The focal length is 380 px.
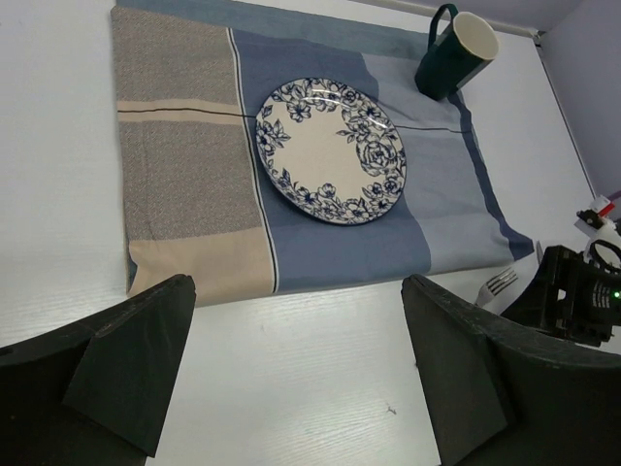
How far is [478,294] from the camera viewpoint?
1.772 ft

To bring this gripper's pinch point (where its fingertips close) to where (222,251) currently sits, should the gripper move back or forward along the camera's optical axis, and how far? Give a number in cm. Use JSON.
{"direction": "forward", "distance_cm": 26.3}

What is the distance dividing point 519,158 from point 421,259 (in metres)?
0.331

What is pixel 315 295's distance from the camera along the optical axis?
45.0 cm

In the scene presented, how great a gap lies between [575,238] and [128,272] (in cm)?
70.1

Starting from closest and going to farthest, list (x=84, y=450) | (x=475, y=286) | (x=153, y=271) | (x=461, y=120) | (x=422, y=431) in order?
(x=84, y=450) → (x=153, y=271) → (x=422, y=431) → (x=475, y=286) → (x=461, y=120)

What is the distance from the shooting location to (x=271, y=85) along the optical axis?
1.661 feet

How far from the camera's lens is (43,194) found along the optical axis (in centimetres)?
37.6

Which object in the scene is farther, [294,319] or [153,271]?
[294,319]

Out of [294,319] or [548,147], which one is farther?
[548,147]

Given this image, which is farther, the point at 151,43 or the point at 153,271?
the point at 151,43

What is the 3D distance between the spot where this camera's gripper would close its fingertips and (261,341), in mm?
283

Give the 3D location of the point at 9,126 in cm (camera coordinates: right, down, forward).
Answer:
(-31.0, -11.4, 38.3)

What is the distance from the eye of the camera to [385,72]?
59.5cm

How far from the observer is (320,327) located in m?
0.440

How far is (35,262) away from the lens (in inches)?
14.05

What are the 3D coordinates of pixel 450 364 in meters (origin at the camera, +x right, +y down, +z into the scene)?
(0.037, 0.034, 0.101)

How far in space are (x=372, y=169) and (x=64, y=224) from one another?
371 millimetres

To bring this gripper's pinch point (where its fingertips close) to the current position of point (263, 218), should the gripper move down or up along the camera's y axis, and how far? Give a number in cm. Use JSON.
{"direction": "up", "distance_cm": 3.9}

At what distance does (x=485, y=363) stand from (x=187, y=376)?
35.3cm

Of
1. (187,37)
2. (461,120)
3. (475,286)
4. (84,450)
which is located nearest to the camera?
(84,450)

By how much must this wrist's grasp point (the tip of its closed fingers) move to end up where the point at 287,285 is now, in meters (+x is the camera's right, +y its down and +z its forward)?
(-0.022, 0.036, 0.271)

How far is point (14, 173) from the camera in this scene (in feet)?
1.222

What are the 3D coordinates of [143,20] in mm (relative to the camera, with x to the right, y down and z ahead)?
(-212, -271, 468)

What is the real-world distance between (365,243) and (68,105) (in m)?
0.370

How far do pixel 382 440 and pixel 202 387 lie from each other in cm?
21.2

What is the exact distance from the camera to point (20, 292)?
13.62 inches
